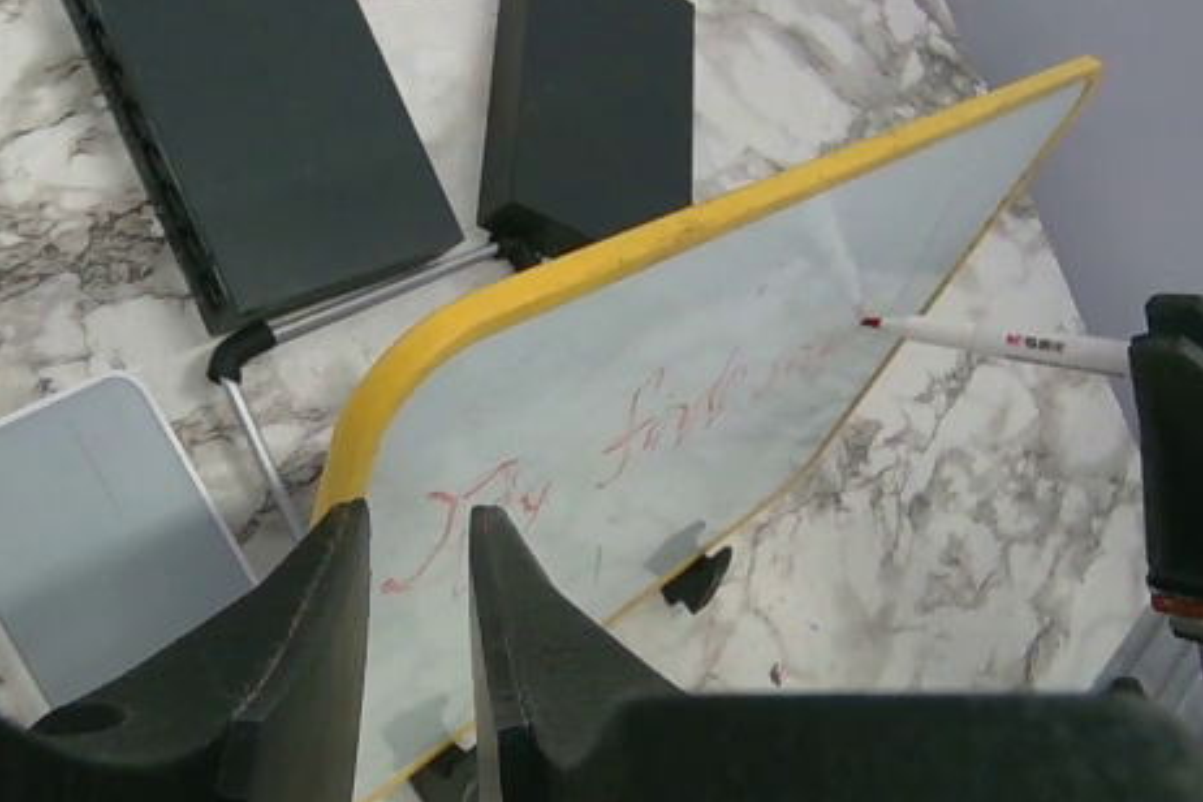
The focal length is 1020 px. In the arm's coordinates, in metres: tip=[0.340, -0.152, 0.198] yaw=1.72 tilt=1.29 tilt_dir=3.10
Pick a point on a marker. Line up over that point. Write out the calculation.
Marker: at (1094, 355)
Going straight down, the gripper lands at: (88, 654)
Gap right in the image ≈ 0.205 m
Gap up in the image ≈ 0.072 m
Image right, in the arm's axes = (cos(yaw), sin(yaw)) = (cos(1.72), sin(1.72)) = (-0.149, 0.989)
Image up, in the arm's axes = (-sin(yaw), cos(yaw)) = (-0.989, -0.149)
Move = gap right * image right + gap up * image up = 0.205 * (-0.149, 0.989) + 0.072 * (-0.989, -0.149) = (-0.102, 0.192) m
Target = tip + move = (0.340, -0.152) + (-0.102, 0.192) = (0.238, 0.040) m
Distance to move = sqrt((-0.102)^2 + 0.192^2) = 0.217 m
Lined up already (within 0.02 m)? 0.217 >= 0.02, so no
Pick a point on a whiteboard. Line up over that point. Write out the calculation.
Whiteboard: at (639, 389)
Going straight down, the gripper lands at: (88, 654)
Gap right in the image ≈ 0.067 m
Gap up in the image ≈ 0.043 m
Image right, in the arm's axes = (cos(yaw), sin(yaw)) = (cos(1.72), sin(1.72)) = (-0.149, 0.989)
Image up, in the arm's axes = (-sin(yaw), cos(yaw)) = (-0.989, -0.149)
Move = gap right * image right + gap up * image up = 0.067 * (-0.149, 0.989) + 0.043 * (-0.989, -0.149) = (-0.053, 0.060) m
Target = tip + move = (0.340, -0.152) + (-0.053, 0.060) = (0.287, -0.092) m
Distance to move = sqrt((-0.053)^2 + 0.060^2) = 0.080 m
Lined up already (within 0.02 m)? 0.080 >= 0.02, so no
